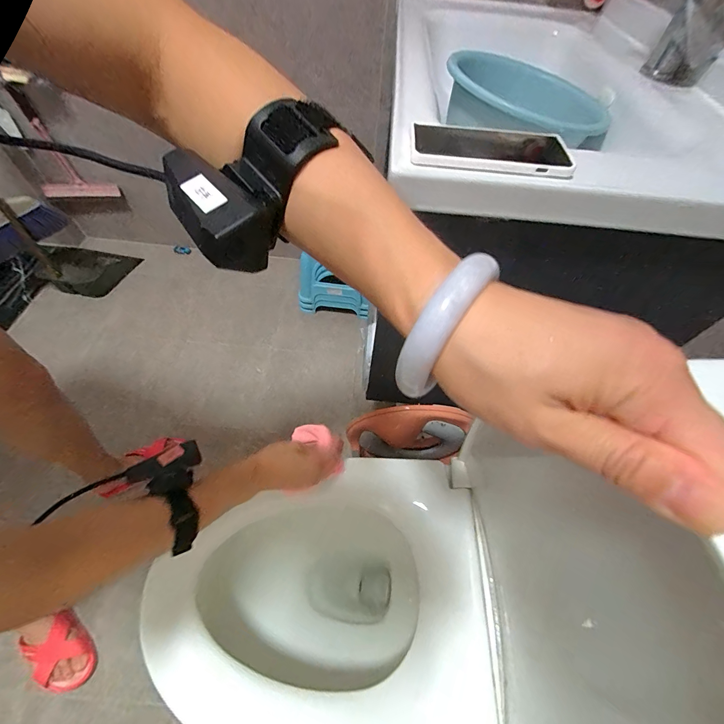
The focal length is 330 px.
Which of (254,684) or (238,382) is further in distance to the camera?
(238,382)

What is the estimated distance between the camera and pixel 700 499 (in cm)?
9.7

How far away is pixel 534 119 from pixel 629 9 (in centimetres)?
49.5

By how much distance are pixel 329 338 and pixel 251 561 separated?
0.70 metres

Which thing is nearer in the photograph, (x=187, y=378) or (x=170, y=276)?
(x=187, y=378)

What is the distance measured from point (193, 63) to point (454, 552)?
57.7 centimetres

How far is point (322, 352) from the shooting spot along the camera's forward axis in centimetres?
113.4

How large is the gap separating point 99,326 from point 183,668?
1.15m

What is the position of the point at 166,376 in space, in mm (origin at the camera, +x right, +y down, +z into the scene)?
(-638, 48, 1092)

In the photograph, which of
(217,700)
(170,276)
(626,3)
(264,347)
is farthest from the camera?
(170,276)

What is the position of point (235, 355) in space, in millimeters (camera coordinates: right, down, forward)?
(-427, -20, 1128)

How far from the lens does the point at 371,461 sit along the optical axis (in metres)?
0.56

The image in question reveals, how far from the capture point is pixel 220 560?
2.044 feet

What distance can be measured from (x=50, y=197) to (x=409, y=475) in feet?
4.90

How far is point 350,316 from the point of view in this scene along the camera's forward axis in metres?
1.21

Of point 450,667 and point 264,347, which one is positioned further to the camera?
point 264,347

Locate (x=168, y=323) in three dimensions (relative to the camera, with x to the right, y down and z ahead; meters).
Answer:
(-0.687, -0.138, 1.186)

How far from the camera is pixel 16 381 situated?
53.4cm

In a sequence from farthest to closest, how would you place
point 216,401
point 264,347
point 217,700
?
1. point 264,347
2. point 216,401
3. point 217,700

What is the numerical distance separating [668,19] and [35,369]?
1.23 metres

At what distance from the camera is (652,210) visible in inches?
12.75

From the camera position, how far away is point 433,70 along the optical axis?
53.9 centimetres

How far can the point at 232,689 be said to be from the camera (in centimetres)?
39.7
